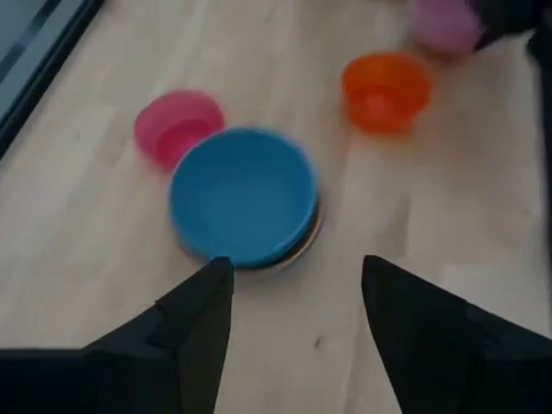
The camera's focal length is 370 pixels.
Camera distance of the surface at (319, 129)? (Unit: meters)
It's 0.526 m away.
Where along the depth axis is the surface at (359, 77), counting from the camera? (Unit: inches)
Maybe 21.0 in.
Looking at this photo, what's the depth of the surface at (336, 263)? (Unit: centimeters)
44.0 cm or so.
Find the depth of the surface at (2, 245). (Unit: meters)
Close to 0.455 m.
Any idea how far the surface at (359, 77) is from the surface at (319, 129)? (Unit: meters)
About 0.095 m, straight-line.
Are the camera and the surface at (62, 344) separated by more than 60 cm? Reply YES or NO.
NO
